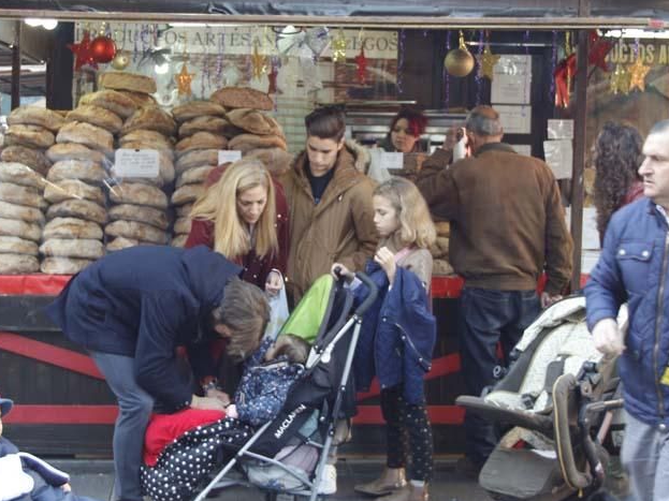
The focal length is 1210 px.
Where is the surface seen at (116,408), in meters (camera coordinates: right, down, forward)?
(-1.17, 0.85, 6.49)

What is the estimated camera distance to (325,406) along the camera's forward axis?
5481 mm

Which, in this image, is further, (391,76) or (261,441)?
(391,76)

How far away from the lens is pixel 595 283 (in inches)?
163

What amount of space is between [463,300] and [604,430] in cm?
147

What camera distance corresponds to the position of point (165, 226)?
6.80 m

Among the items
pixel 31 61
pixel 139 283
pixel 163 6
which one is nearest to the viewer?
pixel 139 283

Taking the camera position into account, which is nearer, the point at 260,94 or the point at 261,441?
the point at 261,441

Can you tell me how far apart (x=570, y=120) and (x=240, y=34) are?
7.91ft

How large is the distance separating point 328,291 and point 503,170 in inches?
52.8

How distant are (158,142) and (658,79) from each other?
12.9 ft

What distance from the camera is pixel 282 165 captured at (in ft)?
22.9

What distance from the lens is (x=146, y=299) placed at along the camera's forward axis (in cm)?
510

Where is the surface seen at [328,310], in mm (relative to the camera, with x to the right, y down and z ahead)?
(-29, 270, 5441)

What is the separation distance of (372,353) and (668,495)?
224 centimetres

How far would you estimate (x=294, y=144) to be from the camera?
337 inches

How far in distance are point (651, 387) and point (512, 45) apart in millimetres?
5045

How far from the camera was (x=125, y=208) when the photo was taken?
22.0 feet

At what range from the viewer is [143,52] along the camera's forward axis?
844 centimetres

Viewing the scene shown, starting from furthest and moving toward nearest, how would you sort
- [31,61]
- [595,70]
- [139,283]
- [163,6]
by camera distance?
[31,61]
[595,70]
[163,6]
[139,283]

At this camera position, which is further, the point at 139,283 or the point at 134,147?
the point at 134,147

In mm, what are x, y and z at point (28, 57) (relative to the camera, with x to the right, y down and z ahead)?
(-2490, -1573, 9741)

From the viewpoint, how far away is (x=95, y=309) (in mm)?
5294
